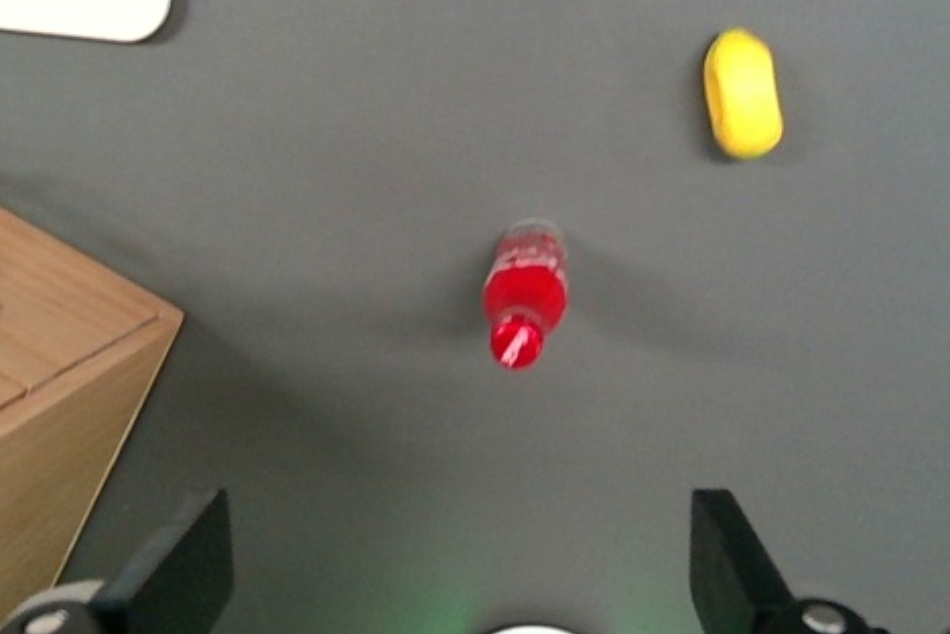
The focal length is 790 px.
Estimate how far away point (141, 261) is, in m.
0.618
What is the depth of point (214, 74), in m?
0.579
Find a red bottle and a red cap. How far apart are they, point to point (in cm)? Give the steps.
Red bottle: at (524, 295), depth ≈ 45.0 cm
Red cap: at (516, 338), depth ≈ 40.7 cm
Gap in the image plane ≈ 2.0 cm
Depth gap = 45.0 - 40.7 = 4.3 cm
Total distance = sqrt(gap in the image plane^2 + depth gap^2) = sqrt(2.0^2 + 4.3^2) = 4.7 cm
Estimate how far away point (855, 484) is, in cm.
61.4
